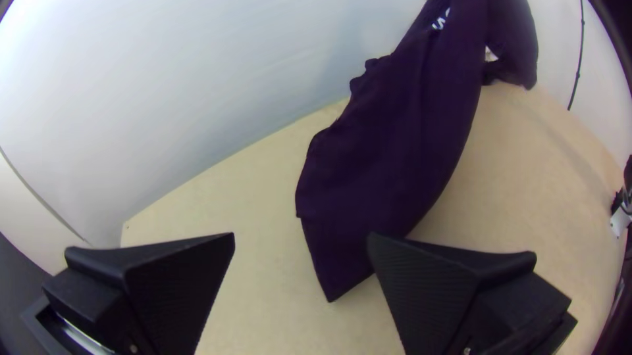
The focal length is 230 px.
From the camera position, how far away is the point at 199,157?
58.2 cm

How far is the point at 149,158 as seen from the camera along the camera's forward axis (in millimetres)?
518

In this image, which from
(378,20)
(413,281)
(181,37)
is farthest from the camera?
(378,20)

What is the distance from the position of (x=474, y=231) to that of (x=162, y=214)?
55.8 centimetres

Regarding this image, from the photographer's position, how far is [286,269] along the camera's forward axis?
0.279 meters

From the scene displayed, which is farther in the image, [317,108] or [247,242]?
[317,108]

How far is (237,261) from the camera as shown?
12.04 inches

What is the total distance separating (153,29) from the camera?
334 mm

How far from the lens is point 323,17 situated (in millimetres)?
463

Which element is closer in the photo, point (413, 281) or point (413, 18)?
point (413, 281)

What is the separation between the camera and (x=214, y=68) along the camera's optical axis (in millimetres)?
457

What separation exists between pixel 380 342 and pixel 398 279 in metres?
0.180

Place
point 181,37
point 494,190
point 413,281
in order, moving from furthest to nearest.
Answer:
point 181,37 > point 494,190 > point 413,281

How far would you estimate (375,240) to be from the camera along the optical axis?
0.099 m

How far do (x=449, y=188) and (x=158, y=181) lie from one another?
692 mm

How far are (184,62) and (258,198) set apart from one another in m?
0.362

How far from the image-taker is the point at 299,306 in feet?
0.796

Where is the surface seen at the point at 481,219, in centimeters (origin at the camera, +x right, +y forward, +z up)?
(24.6, 23.2, -5.1)

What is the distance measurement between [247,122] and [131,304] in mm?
579

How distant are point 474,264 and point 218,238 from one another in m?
0.090

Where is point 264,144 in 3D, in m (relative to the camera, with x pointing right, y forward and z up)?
(-0.073, 0.468, 0.079)

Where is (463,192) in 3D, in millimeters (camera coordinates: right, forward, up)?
(237, 266, -16)

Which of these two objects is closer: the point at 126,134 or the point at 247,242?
the point at 247,242
